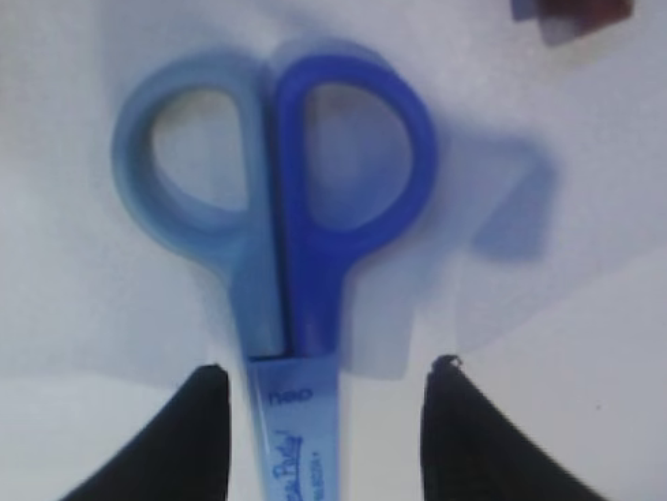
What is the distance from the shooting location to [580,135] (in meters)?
0.115

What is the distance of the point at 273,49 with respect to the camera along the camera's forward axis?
0.104 metres

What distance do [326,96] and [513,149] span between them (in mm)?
34

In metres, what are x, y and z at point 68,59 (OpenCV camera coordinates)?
(-0.041, -0.030, 0.103)

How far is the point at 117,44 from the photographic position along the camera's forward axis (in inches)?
4.03

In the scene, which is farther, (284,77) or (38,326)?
(38,326)

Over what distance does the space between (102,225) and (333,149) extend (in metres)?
0.043

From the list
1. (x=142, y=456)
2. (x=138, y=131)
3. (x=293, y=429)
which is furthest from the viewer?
(x=293, y=429)

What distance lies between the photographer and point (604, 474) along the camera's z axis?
155 millimetres

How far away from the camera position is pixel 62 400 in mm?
135

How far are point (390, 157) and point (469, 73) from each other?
0.019 metres

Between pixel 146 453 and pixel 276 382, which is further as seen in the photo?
pixel 276 382

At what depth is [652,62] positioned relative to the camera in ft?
0.362

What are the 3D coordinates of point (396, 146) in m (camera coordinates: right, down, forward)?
(0.011, -0.018, 0.113)

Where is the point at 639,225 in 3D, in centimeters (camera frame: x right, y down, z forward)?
(5.6, -0.5, 12.5)

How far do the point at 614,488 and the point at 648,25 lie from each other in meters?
0.104

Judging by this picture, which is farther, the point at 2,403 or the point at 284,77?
the point at 2,403

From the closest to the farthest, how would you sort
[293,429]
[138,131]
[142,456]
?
[142,456] < [138,131] < [293,429]

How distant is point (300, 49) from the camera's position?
0.104 metres

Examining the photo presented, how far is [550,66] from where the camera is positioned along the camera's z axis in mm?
109

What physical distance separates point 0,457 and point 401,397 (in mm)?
85

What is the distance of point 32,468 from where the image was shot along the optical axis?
0.143 meters

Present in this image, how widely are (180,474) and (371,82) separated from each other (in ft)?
0.206
